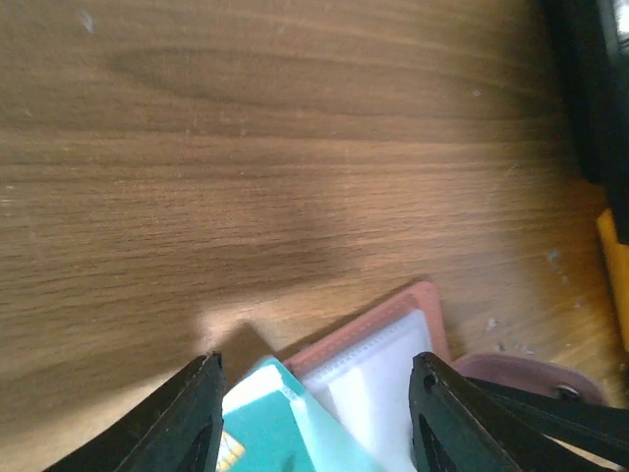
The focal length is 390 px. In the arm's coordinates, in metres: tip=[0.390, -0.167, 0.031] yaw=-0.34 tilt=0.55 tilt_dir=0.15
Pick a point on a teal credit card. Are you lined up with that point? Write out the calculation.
Teal credit card: pixel (278, 430)
Where the gripper would land: (280, 343)
Error right in the picture ≈ -0.006 m
Error up in the picture ≈ -0.020 m
Picture right, in the arm's axes = (cos(yaw), sin(yaw)) = (cos(-0.34), sin(-0.34)) = (0.943, -0.333)
Picture up, in the arm's axes = (-sin(yaw), cos(yaw)) = (0.333, 0.943)
Move = error right * picture right + error up * picture up = -0.006 * (0.943, -0.333) + (-0.020) * (0.333, 0.943) = (-0.012, -0.017) m
Target = tip + move = (0.390, -0.167) + (-0.012, -0.017) = (0.378, -0.184) m
Distance to move = sqrt((-0.012)^2 + (-0.017)^2) = 0.021 m
Lined up (within 0.02 m)? 0.021 >= 0.02, so no
